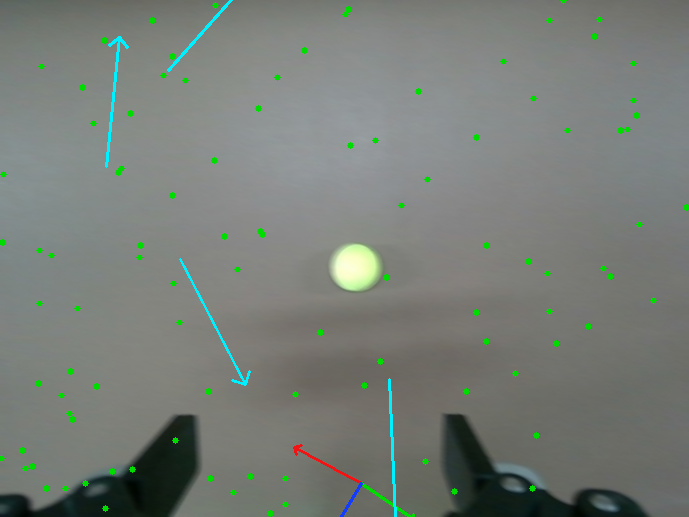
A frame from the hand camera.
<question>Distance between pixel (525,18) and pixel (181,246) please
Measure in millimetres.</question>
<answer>541 mm</answer>
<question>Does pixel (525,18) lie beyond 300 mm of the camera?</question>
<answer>Yes</answer>
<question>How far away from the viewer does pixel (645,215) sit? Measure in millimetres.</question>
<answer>553 mm</answer>
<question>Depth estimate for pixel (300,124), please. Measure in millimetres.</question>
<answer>548 mm</answer>
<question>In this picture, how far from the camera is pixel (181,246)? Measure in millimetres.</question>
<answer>575 mm</answer>
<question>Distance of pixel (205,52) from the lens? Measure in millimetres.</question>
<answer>533 mm</answer>
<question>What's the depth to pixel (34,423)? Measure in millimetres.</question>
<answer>624 mm</answer>
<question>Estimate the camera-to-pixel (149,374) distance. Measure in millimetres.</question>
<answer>609 mm</answer>
